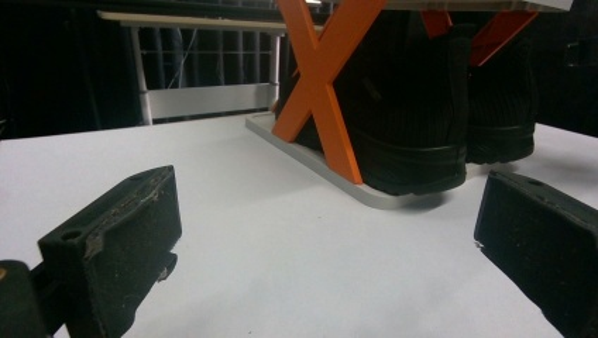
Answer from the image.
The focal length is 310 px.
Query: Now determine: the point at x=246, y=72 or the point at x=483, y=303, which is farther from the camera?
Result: the point at x=246, y=72
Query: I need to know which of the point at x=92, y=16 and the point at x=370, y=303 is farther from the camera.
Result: the point at x=92, y=16
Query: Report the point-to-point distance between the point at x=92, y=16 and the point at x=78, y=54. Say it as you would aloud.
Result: eighteen centimetres
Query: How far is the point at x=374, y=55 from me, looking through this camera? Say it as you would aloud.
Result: twenty-nine centimetres
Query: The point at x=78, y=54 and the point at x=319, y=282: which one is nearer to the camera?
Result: the point at x=319, y=282
